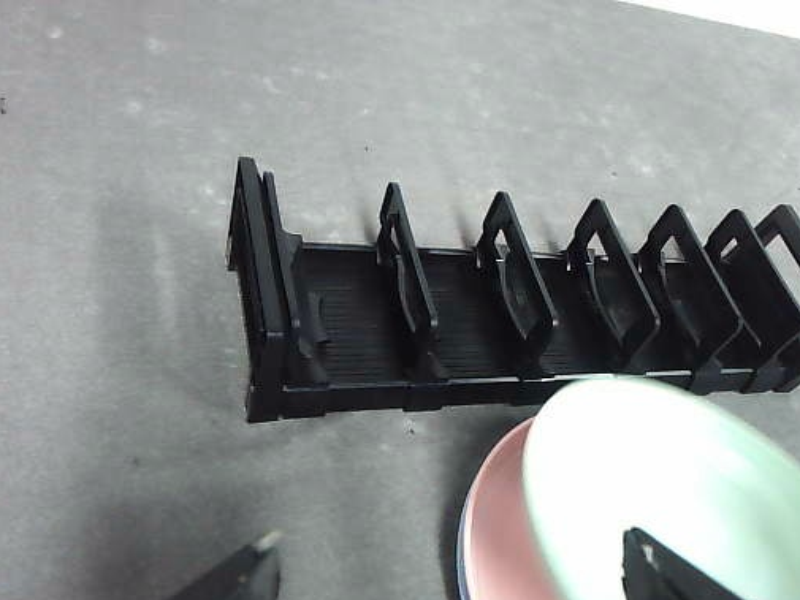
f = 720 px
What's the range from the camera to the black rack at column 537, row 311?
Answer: Around 406 millimetres.
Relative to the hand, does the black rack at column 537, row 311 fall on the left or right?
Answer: That's right.
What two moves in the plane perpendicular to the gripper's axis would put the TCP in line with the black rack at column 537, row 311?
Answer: Shift 47 millimetres to the right and 34 millimetres down.
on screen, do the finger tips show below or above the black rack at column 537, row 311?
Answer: The finger tips appear below the black rack at column 537, row 311 in the image.
